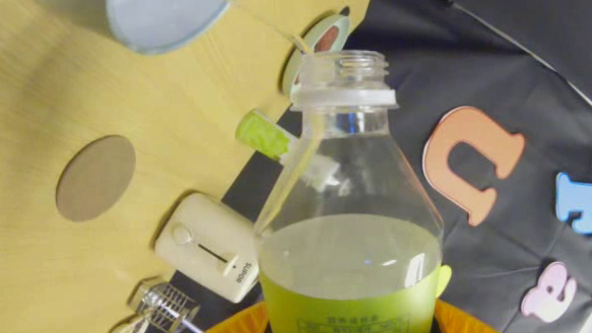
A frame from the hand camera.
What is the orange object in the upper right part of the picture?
A U-shaped letter
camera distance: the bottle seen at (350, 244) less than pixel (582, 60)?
Yes.
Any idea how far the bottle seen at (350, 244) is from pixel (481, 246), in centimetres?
The distance is about 90.3 centimeters.
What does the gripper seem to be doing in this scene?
Holding or grasping a bottle
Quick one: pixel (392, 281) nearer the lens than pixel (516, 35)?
Yes.
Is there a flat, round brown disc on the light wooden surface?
Yes, a round brown disc lies on the wooden surface.
